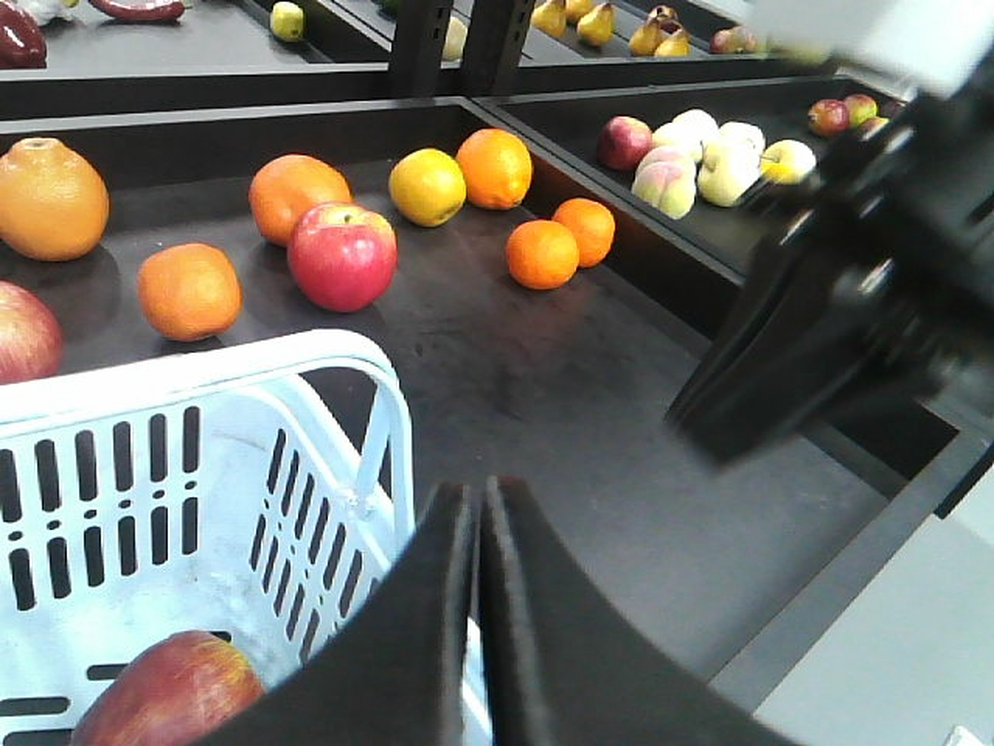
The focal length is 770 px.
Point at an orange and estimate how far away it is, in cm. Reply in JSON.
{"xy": [188, 280], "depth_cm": 57.5}
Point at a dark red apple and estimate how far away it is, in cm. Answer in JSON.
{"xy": [626, 135], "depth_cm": 109.9}
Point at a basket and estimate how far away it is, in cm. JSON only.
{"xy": [191, 490], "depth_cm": 42.3}
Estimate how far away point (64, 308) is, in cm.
61.2
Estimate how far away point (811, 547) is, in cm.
60.4
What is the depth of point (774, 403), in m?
0.245
